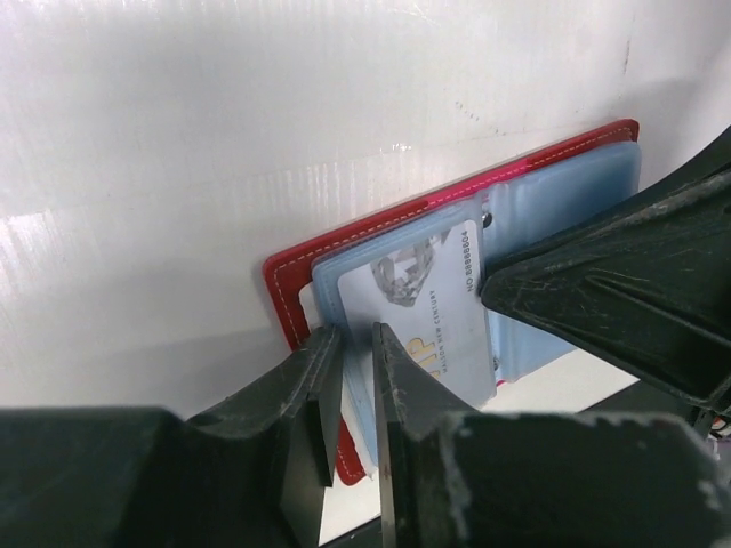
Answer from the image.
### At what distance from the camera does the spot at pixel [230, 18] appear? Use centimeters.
The camera is 10.3 centimeters from the spot at pixel [230, 18].

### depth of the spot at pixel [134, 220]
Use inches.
Approximately 4.4 inches.

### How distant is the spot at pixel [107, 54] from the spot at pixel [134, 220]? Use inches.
I'd say 1.5 inches.

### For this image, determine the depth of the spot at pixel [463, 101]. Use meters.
I'd estimate 0.141 meters.

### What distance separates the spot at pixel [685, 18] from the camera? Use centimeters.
That's 17.3 centimeters.

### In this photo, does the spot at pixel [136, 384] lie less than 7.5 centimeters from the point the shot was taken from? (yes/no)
no

